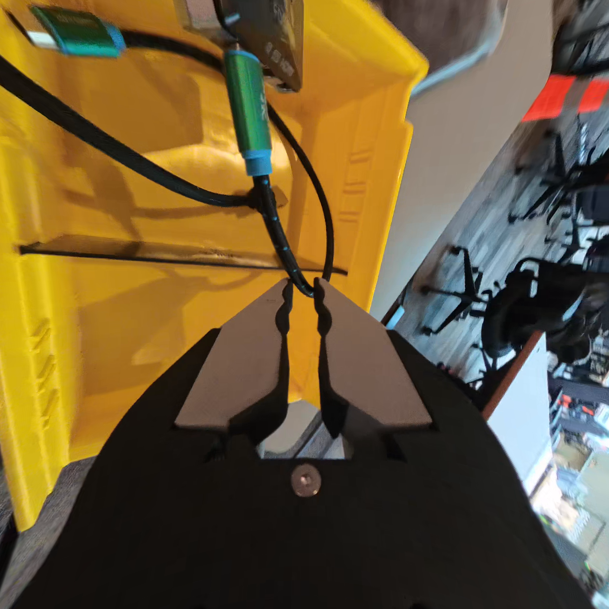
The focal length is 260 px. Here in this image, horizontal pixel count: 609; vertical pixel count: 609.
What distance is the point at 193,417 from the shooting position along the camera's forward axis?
0.213 ft

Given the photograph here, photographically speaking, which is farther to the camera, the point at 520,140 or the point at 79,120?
the point at 520,140

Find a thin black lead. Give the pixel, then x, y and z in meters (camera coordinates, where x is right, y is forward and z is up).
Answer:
[324,205], at (0.016, 0.211, 0.082)

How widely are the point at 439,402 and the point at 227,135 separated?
0.23 m

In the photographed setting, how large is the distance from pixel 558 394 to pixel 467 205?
5.679 feet

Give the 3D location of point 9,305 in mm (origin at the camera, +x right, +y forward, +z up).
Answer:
(-128, 111, 0)

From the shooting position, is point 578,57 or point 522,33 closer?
point 522,33

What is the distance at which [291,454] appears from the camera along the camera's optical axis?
62.32 inches

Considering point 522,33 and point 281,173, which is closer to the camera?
point 281,173

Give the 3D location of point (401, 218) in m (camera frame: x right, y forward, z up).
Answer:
(0.132, 0.348, 0.117)

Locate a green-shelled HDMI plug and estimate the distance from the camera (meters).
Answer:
[251, 112], 0.097 meters

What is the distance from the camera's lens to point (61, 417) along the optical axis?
16.3cm

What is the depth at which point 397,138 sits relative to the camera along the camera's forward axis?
7.17 inches

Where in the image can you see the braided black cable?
[280,243]

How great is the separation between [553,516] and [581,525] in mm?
436

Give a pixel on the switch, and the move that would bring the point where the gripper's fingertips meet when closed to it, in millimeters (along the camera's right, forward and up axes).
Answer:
(280, 42), offset (-9, -51, 91)

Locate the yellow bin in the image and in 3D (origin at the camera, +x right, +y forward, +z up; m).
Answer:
[98,297], at (-0.156, 0.194, 0.006)

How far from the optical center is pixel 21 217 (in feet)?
0.38

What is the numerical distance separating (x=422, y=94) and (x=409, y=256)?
19.4cm

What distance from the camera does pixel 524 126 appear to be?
179.7 cm

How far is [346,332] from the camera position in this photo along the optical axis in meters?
0.09

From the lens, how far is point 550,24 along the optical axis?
0.38m
